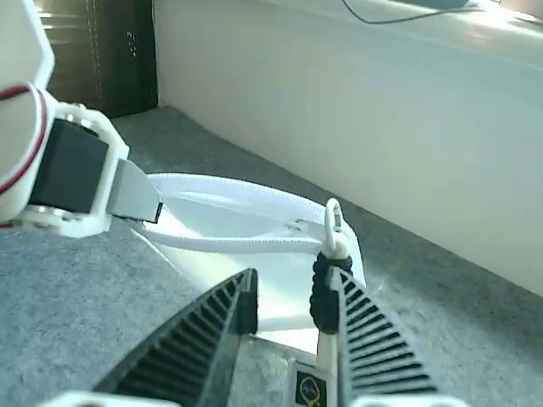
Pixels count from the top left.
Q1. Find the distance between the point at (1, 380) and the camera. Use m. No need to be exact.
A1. 0.32 m

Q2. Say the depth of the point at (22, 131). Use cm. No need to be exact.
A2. 13 cm

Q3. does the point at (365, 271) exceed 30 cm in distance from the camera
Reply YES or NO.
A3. YES

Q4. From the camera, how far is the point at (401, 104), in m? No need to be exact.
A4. 0.47 m

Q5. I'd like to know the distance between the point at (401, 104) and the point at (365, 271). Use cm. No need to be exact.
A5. 20 cm

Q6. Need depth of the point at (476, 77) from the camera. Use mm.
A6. 402 mm

